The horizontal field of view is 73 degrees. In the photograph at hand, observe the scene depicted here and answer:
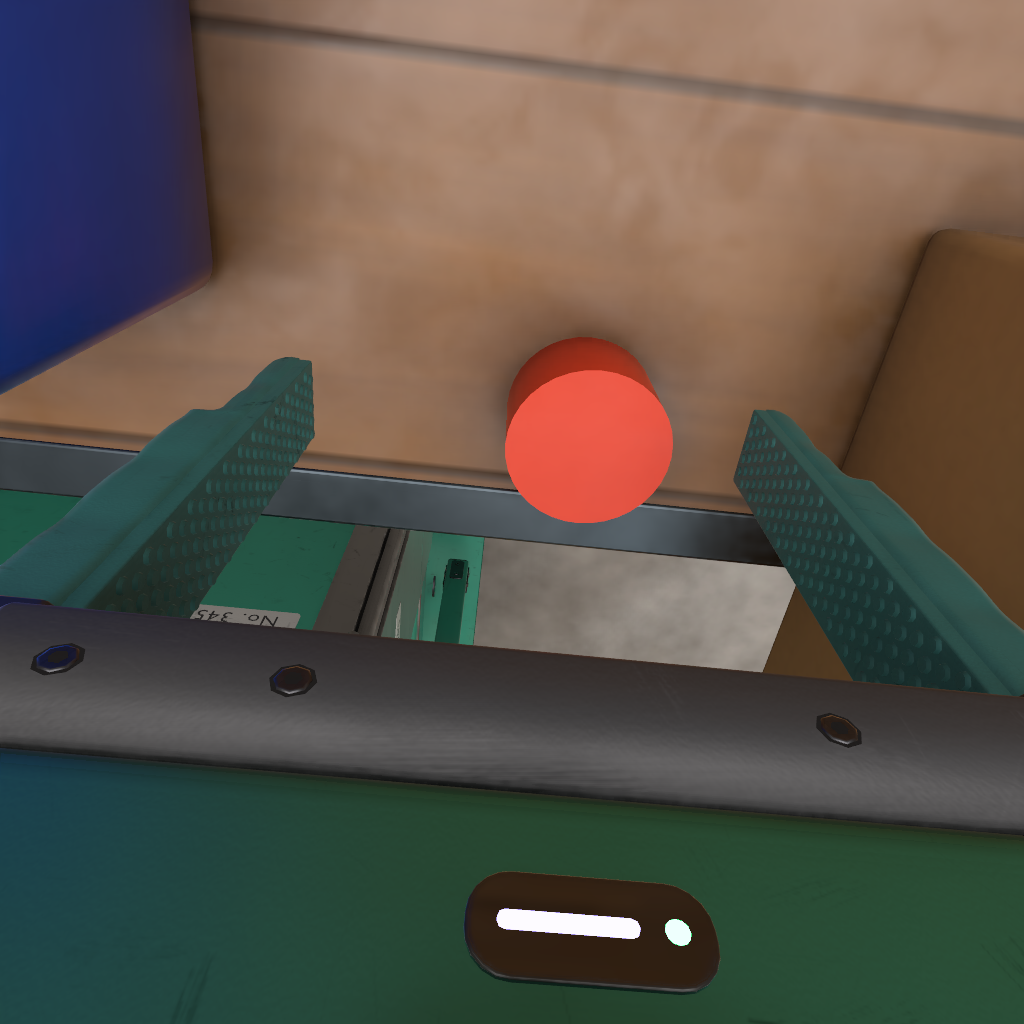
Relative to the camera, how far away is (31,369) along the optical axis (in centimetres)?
15.0

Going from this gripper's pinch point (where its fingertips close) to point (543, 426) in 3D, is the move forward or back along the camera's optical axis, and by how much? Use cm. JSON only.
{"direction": "forward", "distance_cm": 2.0}

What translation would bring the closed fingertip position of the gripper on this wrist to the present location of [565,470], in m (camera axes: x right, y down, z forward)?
(0.013, 0.013, 0.028)

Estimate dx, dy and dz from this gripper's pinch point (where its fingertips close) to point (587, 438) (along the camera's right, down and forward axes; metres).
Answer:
(0.019, 0.002, 0.022)

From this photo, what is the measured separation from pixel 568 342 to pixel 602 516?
2.49 inches

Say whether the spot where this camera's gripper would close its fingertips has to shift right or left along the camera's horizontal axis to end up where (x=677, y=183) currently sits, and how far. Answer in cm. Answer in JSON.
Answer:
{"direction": "right", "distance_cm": 4.8}

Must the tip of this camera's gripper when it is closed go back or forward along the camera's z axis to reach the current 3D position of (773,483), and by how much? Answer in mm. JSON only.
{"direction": "back", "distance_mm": 24}

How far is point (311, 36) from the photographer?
20.6cm

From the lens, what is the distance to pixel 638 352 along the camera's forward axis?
0.253 meters

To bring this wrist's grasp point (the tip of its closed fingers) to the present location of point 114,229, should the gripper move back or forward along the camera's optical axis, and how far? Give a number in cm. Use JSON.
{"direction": "back", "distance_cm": 3.4}

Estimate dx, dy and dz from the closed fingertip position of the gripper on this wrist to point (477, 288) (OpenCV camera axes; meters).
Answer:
(-0.018, -0.052, 0.036)

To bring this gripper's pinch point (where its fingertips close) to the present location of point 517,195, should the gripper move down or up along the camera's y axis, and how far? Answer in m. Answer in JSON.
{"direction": "up", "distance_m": 0.077}

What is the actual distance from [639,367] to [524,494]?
2.39 inches

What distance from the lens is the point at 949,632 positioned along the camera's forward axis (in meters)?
0.113

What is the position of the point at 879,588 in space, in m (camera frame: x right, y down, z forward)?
(0.070, 0.014, 0.130)

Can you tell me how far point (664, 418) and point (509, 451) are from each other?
52mm

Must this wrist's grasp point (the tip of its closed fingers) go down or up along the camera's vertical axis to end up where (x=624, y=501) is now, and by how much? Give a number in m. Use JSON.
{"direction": "down", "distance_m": 0.023}

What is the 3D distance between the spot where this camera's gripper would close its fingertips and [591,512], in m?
0.050

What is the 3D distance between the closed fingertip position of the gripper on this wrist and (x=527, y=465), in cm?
2.9

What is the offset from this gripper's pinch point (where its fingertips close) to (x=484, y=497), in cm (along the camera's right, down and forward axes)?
(-1.7, 2.1, 7.6)
